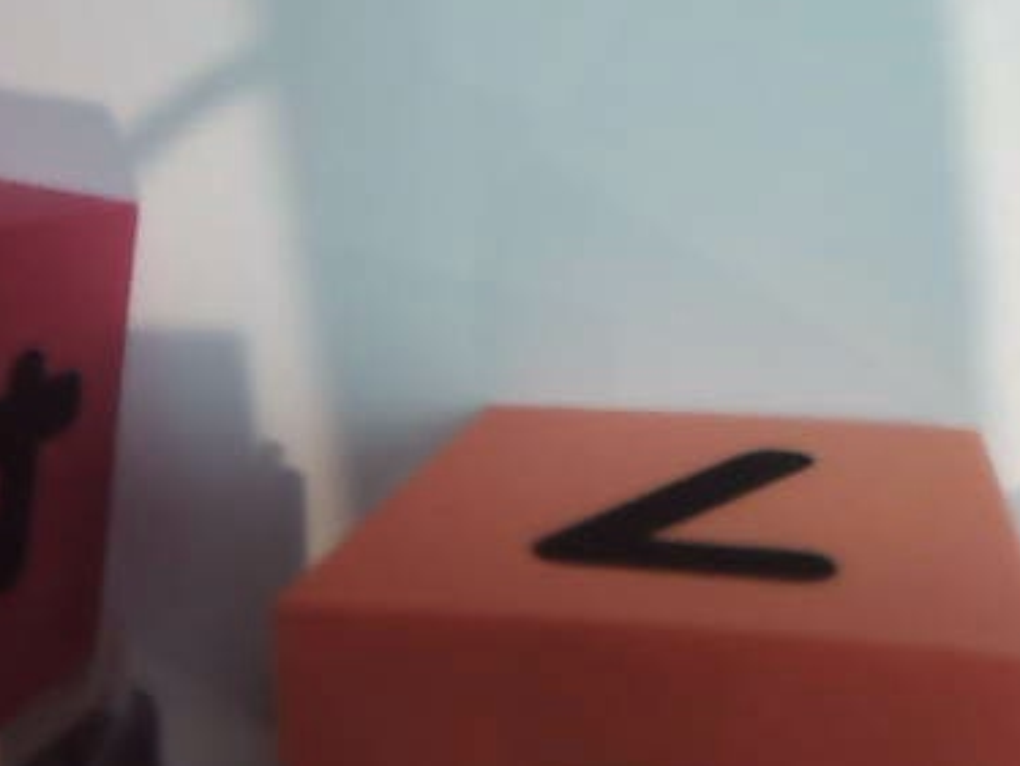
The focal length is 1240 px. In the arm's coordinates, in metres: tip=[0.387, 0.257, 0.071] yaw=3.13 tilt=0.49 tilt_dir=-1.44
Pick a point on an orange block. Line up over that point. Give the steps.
Orange block: at (672, 650)
Where the gripper would land: (570, 715)
Gap right in the picture: about 0.010 m
Gap up in the picture: about 0.014 m
Picture right, in the arm's axes = (cos(yaw), sin(yaw)) = (cos(3.13), sin(3.13)) = (-1.000, 0.012)
Picture up, in the arm's axes = (-sin(yaw), cos(yaw)) = (-0.012, -1.000)
Move = gap right * picture right + gap up * picture up = 0.010 * (-1.000, 0.012) + 0.014 * (-0.012, -1.000) = (-0.010, -0.014) m
New position = tip + move = (0.387, 0.257) + (-0.010, -0.014) = (0.377, 0.243) m
Distance to move = sqrt((-0.010)^2 + (-0.014)^2) = 0.017 m
Lined up before the move (within 0.02 m)? 0.017 < 0.02, so yes
